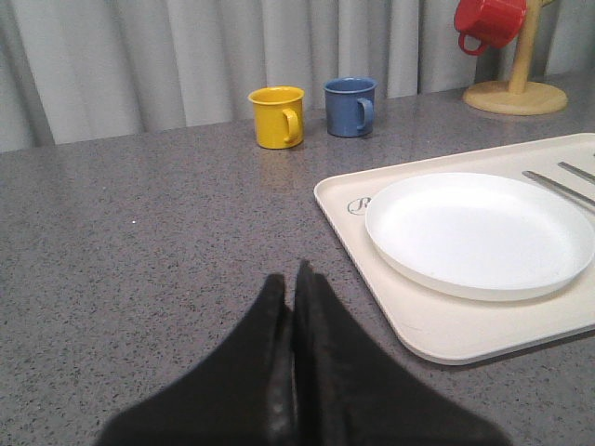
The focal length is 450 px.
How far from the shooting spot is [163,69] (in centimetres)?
70.6

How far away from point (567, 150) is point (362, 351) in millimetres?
581

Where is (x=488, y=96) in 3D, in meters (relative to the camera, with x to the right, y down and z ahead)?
(0.307, -0.171, 0.741)

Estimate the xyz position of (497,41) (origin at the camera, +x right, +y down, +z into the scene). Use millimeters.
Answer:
(288, -232, 663)

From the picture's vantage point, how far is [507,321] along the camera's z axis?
0.322 metres

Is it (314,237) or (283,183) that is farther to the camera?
(283,183)

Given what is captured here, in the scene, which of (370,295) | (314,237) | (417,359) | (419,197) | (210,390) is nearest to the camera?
(210,390)

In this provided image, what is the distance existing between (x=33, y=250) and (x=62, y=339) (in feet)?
0.486

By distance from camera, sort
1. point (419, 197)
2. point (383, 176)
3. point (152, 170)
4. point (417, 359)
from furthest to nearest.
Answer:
point (152, 170) > point (383, 176) > point (419, 197) > point (417, 359)

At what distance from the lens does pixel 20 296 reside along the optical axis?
38.6 cm

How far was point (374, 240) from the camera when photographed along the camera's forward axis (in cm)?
38.5

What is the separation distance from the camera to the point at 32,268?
422 millimetres

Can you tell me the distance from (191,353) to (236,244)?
13.1 cm

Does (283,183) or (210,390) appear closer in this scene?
(210,390)

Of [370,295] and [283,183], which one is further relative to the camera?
[283,183]

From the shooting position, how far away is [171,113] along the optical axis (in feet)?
2.428

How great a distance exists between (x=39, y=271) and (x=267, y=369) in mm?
413

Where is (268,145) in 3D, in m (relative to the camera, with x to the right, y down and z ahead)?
(-0.042, -0.080, 0.638)

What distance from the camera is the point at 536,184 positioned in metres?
0.491

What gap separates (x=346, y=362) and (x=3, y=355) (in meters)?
0.344

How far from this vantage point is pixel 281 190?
522 millimetres

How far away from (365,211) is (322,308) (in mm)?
329

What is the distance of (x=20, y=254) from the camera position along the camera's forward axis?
444 millimetres
